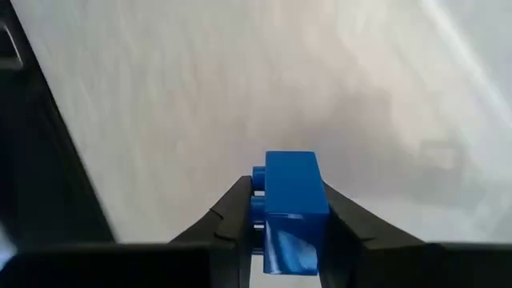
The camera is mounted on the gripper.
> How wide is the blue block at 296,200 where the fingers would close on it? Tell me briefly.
The blue block at 296,200 is approximately 18 mm in width.
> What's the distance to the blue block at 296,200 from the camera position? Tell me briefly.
The blue block at 296,200 sits 78 mm from the camera.
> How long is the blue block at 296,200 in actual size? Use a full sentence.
In the real world, the longest dimension of the blue block at 296,200 is about 41 mm.
